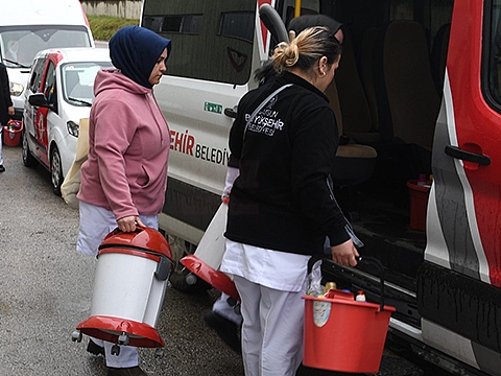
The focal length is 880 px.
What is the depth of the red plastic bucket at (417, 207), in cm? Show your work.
Endpoints: (421, 175), (416, 231)
Real size ≈ 31.0 cm
Size in the image = √((421 - 416)² + (231 - 175)²) = 56 px
Depth = focal length · real size / size in the image = 880 · 31.0 / 56 = 487.1 cm
